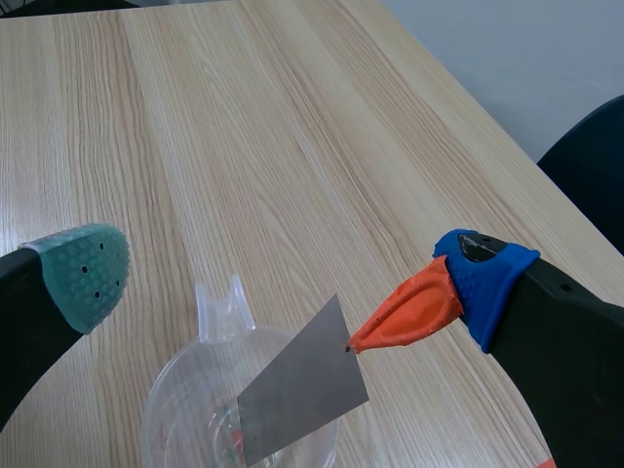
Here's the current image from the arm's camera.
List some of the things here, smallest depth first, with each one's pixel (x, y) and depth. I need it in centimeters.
- clear plastic bowl: [190, 419]; 25.5 cm
- black chair: [587, 163]; 45.4 cm

